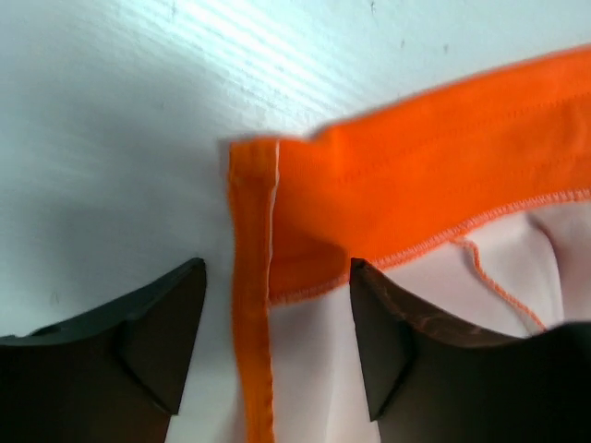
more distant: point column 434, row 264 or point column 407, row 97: Point column 434, row 264.
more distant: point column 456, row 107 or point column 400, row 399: Point column 456, row 107.
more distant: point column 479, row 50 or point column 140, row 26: Point column 479, row 50.
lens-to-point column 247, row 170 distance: 0.135 m.
